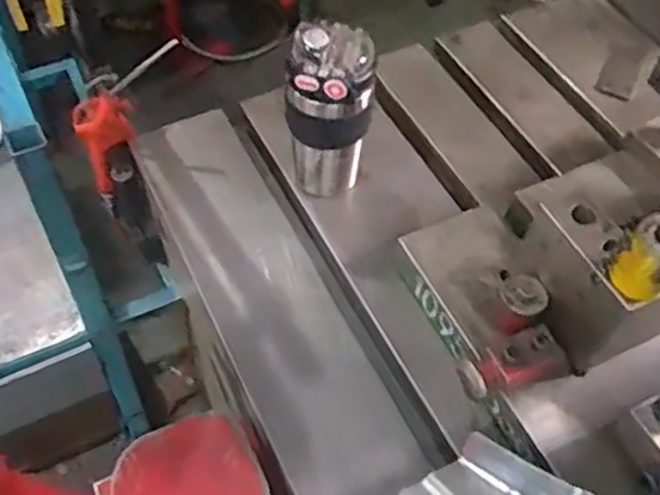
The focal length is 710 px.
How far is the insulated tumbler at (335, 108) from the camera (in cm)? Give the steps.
Opposite edges: (333, 21), (324, 197)
True size ~ 17.5 cm
Size in pixels = sqrt((333 - 324)**2 + (197 - 21)**2) = 176 px
Depth = focal length * true size / size in pixels = 710 * 17.5 / 176 = 70.6 cm
